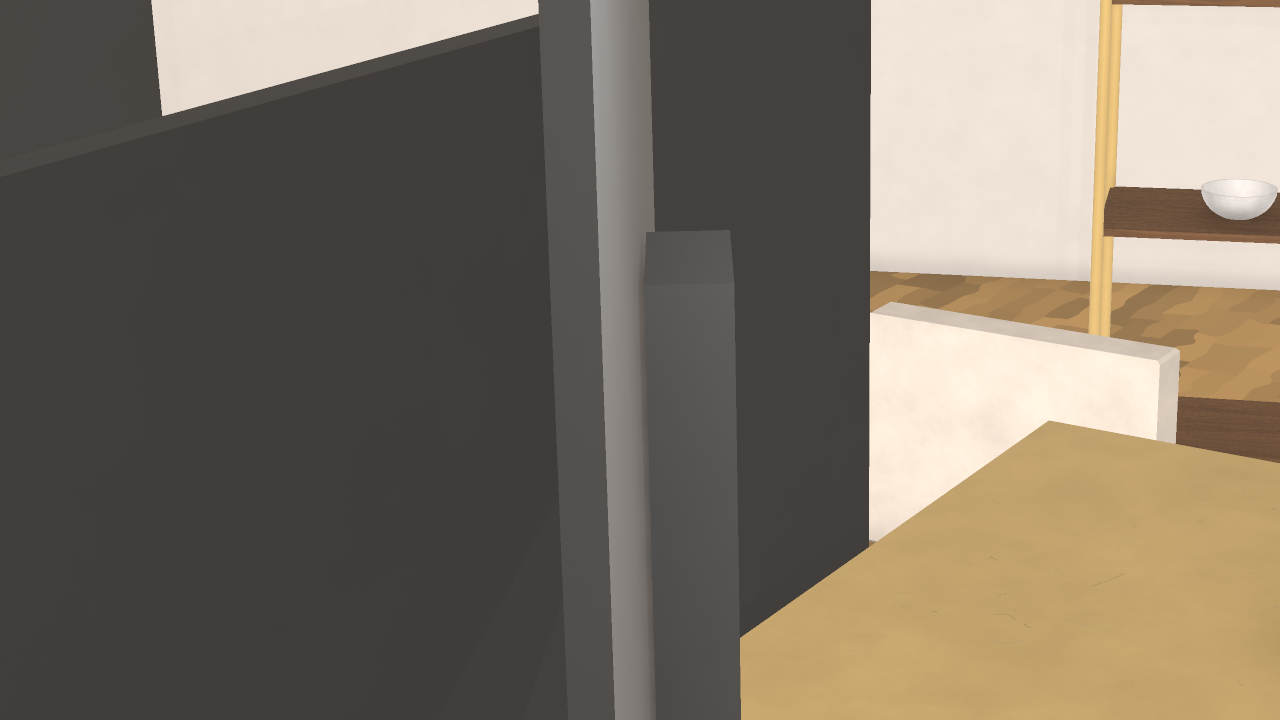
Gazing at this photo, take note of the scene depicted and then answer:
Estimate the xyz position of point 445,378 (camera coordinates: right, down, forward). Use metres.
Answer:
(-0.089, 0.008, 1.060)

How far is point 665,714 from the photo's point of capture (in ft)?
2.244

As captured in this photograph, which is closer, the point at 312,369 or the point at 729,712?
the point at 729,712

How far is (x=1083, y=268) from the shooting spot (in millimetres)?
3811

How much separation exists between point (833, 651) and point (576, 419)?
27.40 inches

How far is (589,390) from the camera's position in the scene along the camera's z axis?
37.7 cm

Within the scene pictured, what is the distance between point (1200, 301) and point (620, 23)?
329.8 centimetres

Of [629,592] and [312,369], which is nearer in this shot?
[629,592]

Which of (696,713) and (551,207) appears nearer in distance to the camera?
(551,207)

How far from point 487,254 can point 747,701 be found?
0.237 metres

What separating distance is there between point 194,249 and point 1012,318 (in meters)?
2.828

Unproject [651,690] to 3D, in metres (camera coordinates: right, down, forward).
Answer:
(0.003, 0.099, 0.699)

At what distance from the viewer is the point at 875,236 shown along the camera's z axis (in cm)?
388.5

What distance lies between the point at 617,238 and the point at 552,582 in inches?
27.87

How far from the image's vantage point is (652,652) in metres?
0.726

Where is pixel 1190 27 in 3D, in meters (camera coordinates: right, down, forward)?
(0.864, -0.522, 3.644)

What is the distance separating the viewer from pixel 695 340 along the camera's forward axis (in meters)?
0.647

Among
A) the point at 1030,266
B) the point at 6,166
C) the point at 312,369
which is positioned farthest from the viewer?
the point at 1030,266

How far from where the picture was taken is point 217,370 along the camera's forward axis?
93.5 centimetres

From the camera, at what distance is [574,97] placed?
0.362 metres

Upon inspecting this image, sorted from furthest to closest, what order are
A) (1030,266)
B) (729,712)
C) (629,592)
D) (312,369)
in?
(1030,266), (312,369), (729,712), (629,592)

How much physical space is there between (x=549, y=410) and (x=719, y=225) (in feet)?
0.546

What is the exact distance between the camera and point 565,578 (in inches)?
15.27
